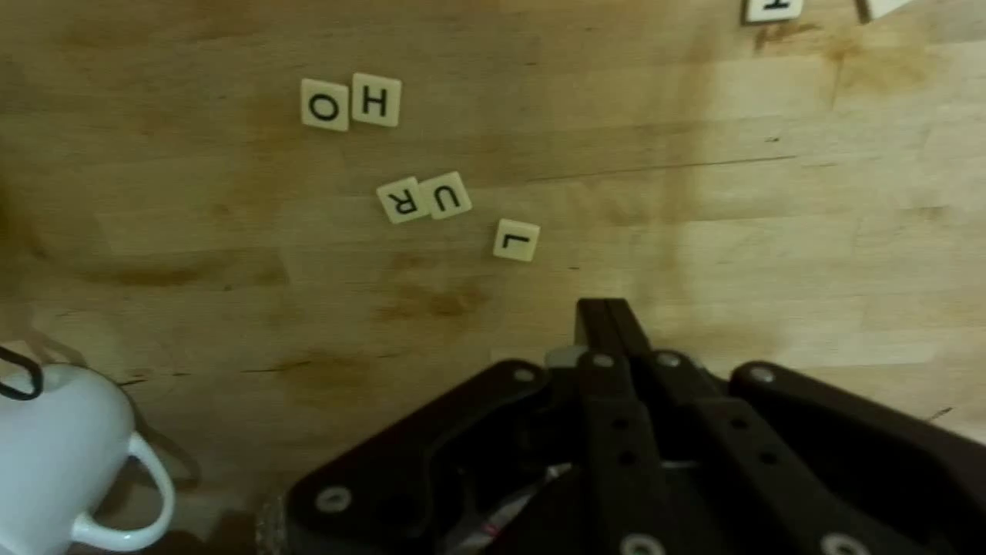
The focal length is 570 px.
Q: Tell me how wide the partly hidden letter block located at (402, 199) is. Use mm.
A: 19 mm
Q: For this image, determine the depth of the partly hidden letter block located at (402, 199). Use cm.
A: 25 cm
